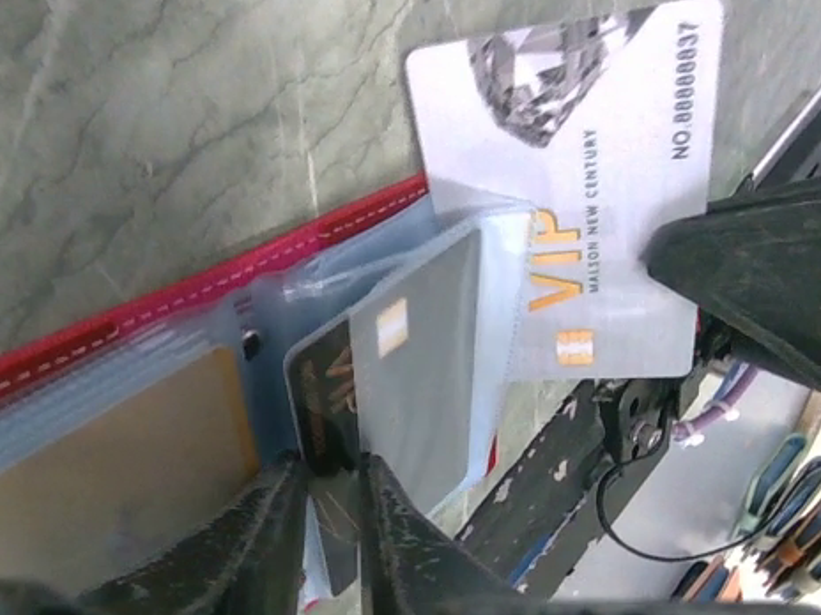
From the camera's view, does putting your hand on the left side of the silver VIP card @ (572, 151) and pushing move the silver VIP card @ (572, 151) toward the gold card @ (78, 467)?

no

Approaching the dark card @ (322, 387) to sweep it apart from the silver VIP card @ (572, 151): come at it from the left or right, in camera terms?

right

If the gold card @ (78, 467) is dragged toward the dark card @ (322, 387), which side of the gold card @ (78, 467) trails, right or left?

left

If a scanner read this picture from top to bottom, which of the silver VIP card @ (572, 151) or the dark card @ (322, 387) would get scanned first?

the silver VIP card

